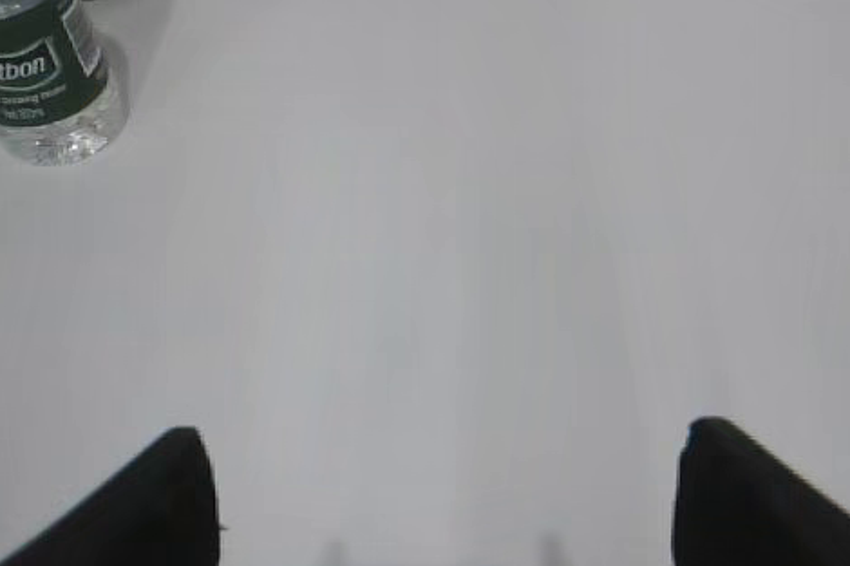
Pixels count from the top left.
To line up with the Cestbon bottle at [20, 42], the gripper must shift left.
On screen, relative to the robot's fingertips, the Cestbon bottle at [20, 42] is higher.
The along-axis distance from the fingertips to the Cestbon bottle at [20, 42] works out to 0.248 m.
